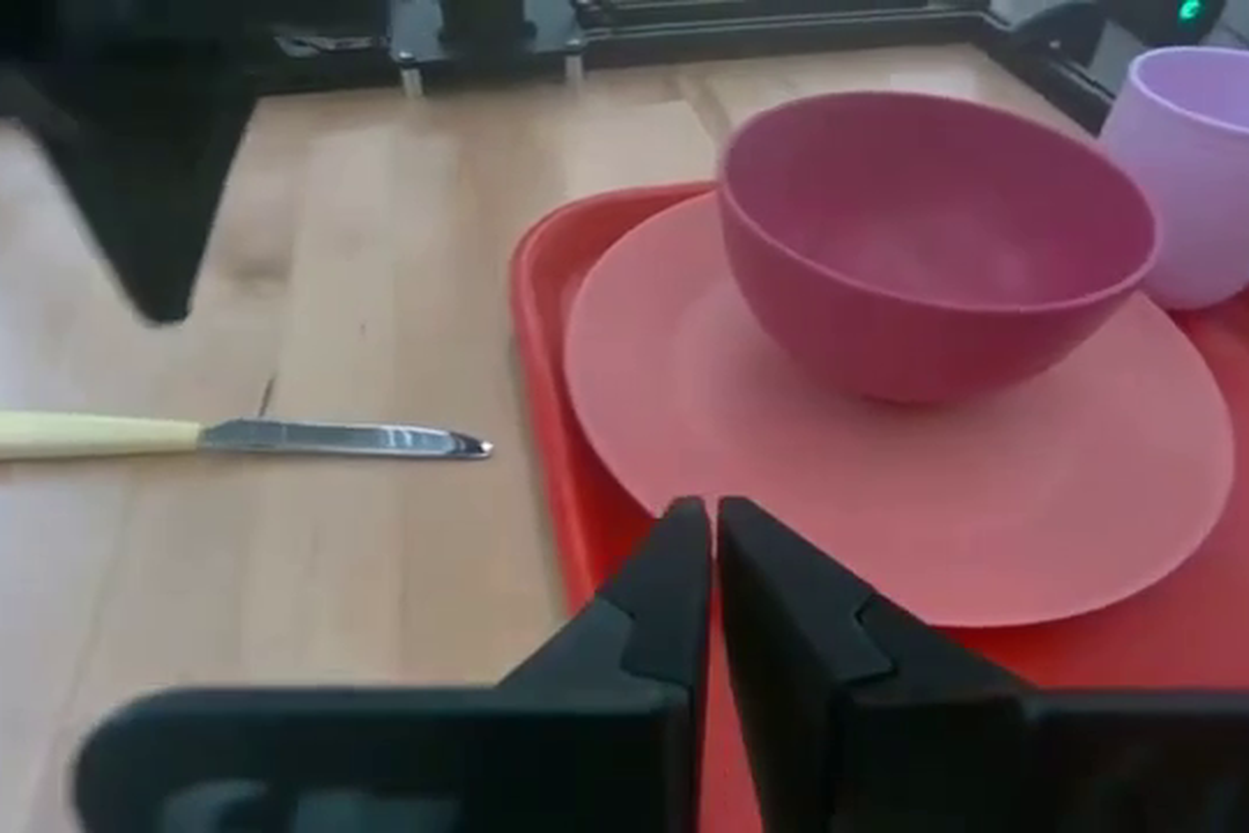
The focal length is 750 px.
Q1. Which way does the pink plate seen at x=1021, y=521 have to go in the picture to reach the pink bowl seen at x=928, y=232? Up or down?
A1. up

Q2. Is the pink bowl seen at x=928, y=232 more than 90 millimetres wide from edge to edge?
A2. yes

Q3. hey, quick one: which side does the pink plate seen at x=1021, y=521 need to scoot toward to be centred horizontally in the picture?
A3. left

